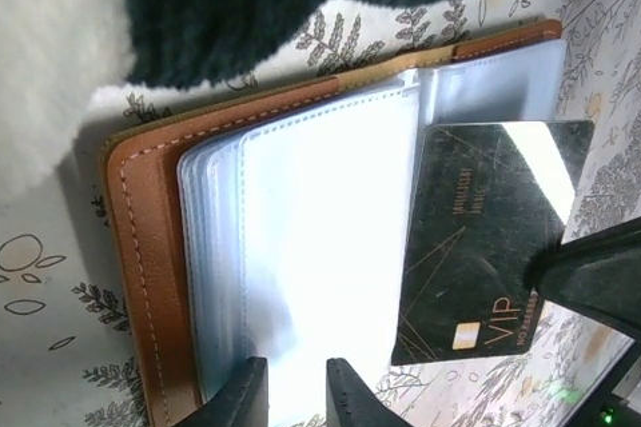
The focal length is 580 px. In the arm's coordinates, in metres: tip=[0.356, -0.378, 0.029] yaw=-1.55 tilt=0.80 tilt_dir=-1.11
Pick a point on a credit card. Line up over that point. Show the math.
Credit card: pixel (485, 251)
Going straight down, the gripper lands at: (285, 353)
Gap right in the image ≈ 0.073 m
Gap up in the image ≈ 0.008 m
Image right, in the arm's axes = (cos(yaw), sin(yaw)) = (cos(-1.55), sin(-1.55)) = (0.021, -1.000)
Image up, in the arm's axes = (-sin(yaw), cos(yaw)) = (1.000, 0.021)
Move = gap right × image right + gap up × image up = 0.073 × (0.021, -1.000) + 0.008 × (1.000, 0.021) = (0.010, -0.073) m
Goal = tip + move = (0.356, -0.378) + (0.010, -0.073) = (0.366, -0.451) m
Length of the move = √(0.010² + (-0.073)²) = 0.074 m
Lined up before moving (within 0.02 m)? 0.074 ≥ 0.02, so no
